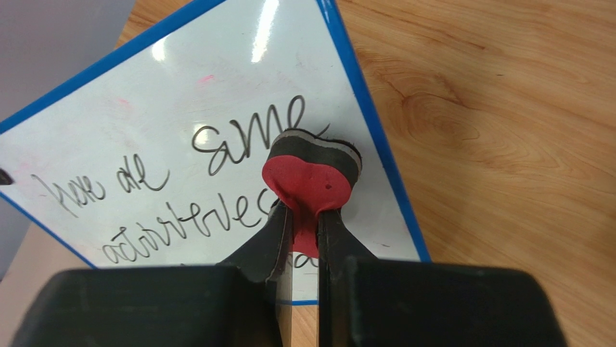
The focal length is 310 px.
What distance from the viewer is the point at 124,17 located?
1.538 feet

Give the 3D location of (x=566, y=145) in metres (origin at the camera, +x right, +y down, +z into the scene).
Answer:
(0.172, -0.018, 0.201)

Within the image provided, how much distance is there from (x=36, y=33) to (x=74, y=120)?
401 mm

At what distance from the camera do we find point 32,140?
0.19 metres

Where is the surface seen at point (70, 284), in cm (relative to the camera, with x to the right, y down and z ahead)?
(-2.6, 1.2, 3.4)

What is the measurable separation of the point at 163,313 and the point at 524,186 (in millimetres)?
242

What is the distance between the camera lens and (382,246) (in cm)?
17.3

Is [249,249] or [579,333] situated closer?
[249,249]

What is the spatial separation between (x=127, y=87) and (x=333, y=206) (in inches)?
4.79

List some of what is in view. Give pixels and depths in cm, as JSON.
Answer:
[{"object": "red eraser", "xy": [307, 177], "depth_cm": 11.8}]

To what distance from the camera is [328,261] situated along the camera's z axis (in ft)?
0.26

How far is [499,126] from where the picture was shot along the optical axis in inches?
8.67

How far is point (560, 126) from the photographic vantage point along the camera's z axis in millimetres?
204

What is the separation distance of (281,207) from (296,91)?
0.05 meters

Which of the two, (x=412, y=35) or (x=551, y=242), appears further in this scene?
(x=412, y=35)

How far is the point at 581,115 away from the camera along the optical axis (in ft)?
0.66

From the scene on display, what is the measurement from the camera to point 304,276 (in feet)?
0.74

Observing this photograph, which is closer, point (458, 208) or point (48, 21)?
point (458, 208)
